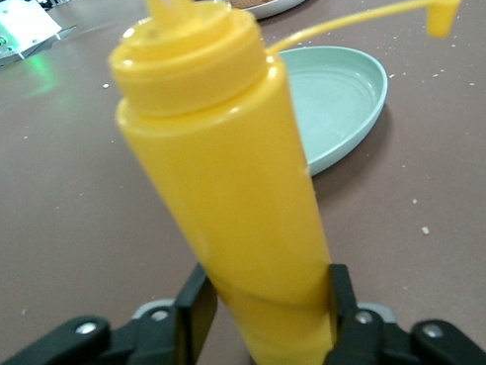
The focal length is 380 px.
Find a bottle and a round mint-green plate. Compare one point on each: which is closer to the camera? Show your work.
Bottle: pixel (205, 119), depth ≈ 7.9 cm
Round mint-green plate: pixel (338, 83), depth ≈ 34.7 cm
Comparison: 7.9 < 34.7
Closer: bottle
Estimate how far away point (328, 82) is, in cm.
35.6
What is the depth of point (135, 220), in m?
0.290
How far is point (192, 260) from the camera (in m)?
0.242
